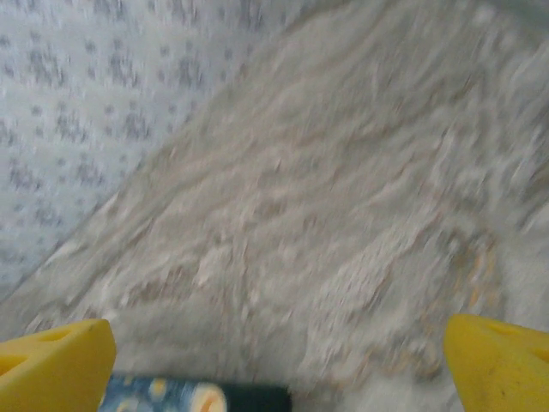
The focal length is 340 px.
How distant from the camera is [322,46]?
38.3 centimetres

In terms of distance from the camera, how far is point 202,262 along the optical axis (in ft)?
1.19

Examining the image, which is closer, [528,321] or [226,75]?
[528,321]

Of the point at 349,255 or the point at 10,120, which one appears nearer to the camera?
the point at 349,255

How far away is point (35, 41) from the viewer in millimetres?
344

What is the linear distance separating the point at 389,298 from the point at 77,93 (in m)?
0.40

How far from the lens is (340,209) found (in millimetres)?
293

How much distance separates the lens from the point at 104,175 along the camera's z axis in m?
0.48

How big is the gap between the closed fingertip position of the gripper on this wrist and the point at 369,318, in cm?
17.2

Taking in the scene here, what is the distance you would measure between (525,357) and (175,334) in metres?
0.34

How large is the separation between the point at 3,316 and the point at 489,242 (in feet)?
2.47

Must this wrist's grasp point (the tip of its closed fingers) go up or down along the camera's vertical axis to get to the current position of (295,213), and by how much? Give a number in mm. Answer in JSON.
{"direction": "up", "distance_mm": 28}

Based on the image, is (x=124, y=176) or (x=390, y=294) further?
(x=124, y=176)

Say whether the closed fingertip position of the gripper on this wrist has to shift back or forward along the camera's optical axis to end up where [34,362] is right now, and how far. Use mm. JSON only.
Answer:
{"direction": "back", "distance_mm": 26}

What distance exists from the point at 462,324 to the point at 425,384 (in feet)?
0.51

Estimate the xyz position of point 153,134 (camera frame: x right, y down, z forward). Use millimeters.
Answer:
(-168, -98, 459)

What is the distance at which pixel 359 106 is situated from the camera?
322 millimetres

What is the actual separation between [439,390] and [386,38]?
31.2 cm

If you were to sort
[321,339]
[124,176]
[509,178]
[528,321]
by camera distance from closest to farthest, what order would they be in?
[528,321], [509,178], [321,339], [124,176]

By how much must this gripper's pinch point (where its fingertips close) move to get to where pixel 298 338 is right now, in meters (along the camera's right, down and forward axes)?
(0.017, 0.072, 0.177)

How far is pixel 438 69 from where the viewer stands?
11.36 inches

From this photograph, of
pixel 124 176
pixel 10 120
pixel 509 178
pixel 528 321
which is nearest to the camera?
pixel 528 321

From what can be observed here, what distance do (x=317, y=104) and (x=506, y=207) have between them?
0.670 ft

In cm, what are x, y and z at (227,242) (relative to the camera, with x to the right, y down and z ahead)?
(-5.1, 3.9, 35.4)

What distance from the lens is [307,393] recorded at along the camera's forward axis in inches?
9.83

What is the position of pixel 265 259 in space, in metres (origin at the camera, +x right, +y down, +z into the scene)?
(-0.010, 0.051, 0.317)

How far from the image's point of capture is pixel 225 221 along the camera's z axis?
0.37m
